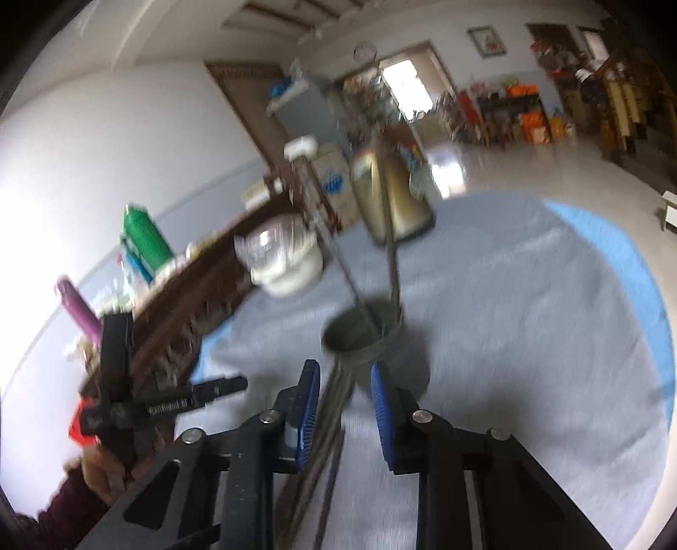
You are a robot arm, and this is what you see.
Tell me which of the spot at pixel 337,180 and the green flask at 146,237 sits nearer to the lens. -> the green flask at 146,237
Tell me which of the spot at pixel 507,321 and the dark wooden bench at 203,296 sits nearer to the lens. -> the spot at pixel 507,321
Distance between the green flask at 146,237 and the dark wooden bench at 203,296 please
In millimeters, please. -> 464 millimeters
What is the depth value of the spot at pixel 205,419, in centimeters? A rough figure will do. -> 39 centimeters
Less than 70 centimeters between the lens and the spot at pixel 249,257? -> yes
